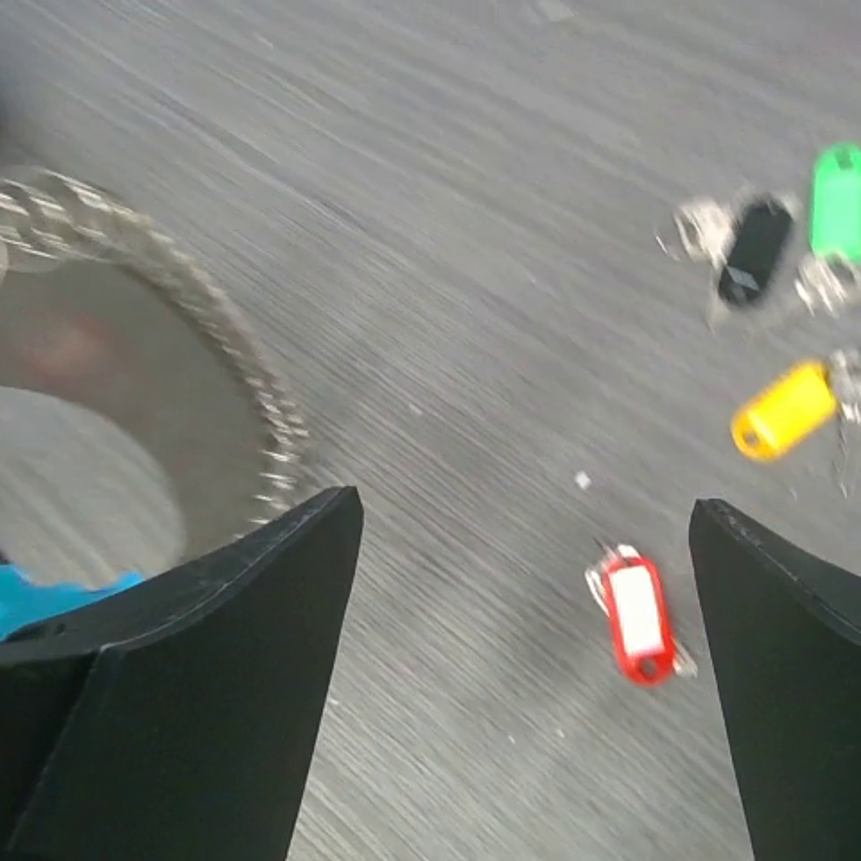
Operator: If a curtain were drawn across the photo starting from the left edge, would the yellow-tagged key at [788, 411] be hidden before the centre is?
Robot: no
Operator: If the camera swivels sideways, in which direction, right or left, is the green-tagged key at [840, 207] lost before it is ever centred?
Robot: left
